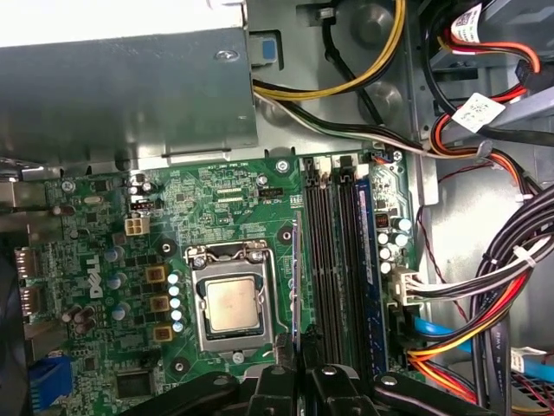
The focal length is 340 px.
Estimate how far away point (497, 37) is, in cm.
17.8
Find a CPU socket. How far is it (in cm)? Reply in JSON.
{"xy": [229, 272], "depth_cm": 21.0}
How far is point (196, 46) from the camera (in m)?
0.079
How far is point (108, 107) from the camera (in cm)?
11.7
